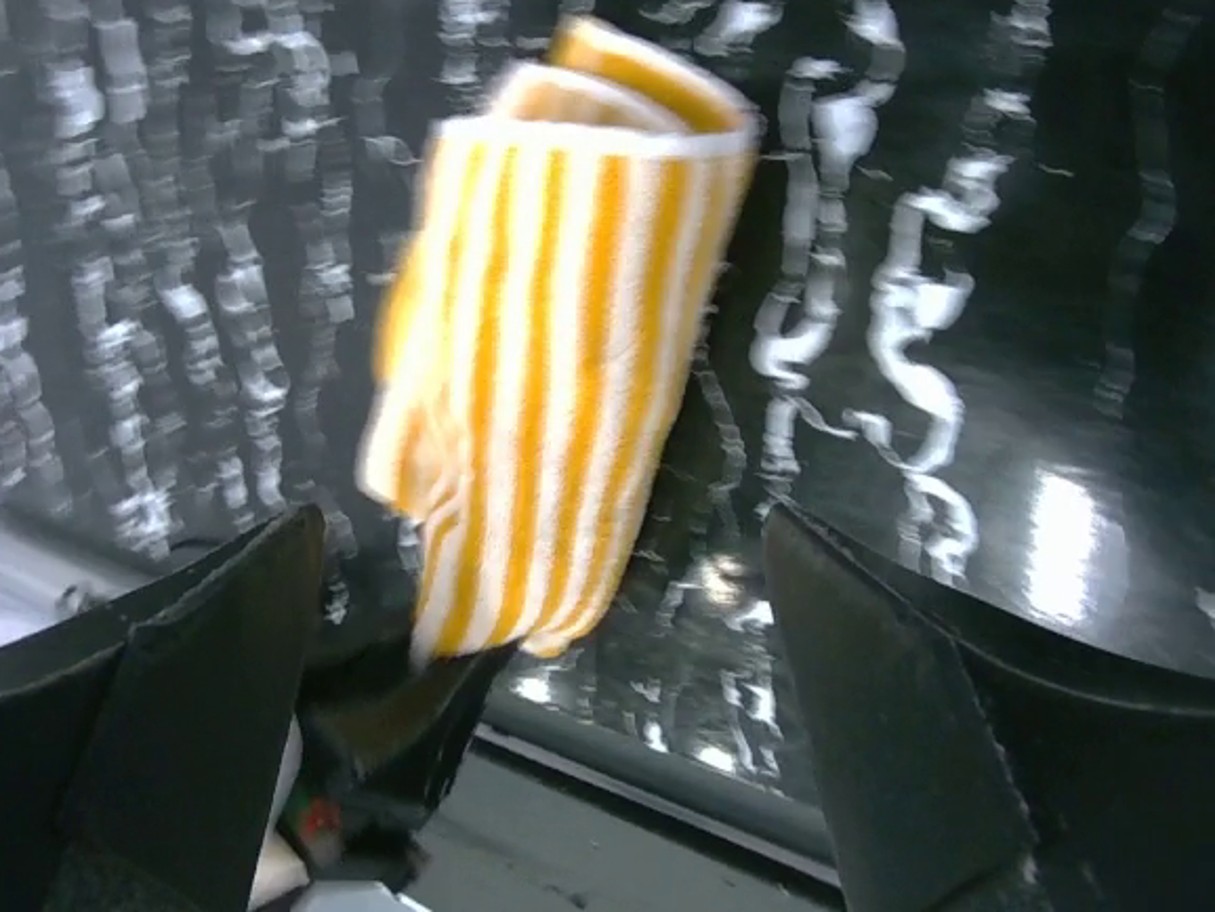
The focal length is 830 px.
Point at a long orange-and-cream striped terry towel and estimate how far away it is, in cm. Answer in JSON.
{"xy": [577, 213], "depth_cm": 24.6}
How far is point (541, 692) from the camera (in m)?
0.387
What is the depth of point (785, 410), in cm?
28.9
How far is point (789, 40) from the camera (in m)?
0.260
